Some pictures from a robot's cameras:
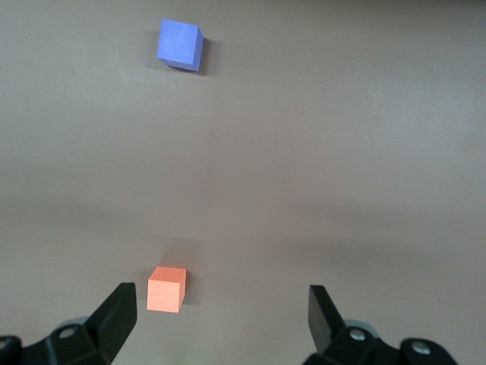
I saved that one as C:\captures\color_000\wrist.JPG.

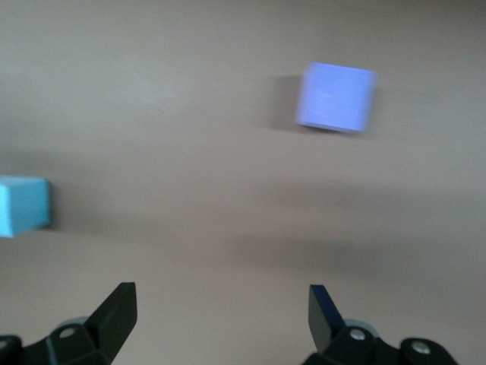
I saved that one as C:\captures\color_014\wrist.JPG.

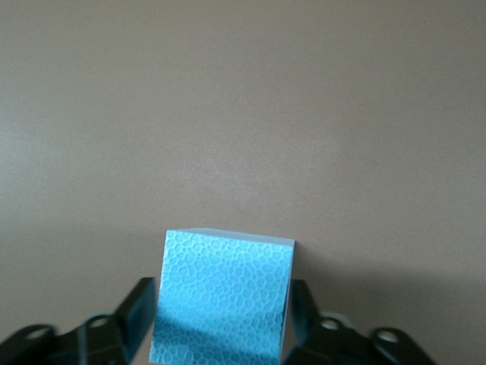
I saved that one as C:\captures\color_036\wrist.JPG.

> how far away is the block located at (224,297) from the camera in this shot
About 5.3in from the camera.
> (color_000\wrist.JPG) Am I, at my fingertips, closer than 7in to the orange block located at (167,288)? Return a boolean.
false
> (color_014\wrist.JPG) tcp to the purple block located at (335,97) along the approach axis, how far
Approx. 5.9in.
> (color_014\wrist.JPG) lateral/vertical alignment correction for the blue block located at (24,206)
You'd go 10.1in to the left and 0.4in up.
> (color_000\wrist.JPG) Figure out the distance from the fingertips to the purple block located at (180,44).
roughly 16.9in
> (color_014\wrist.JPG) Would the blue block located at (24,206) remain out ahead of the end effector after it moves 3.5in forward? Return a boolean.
true
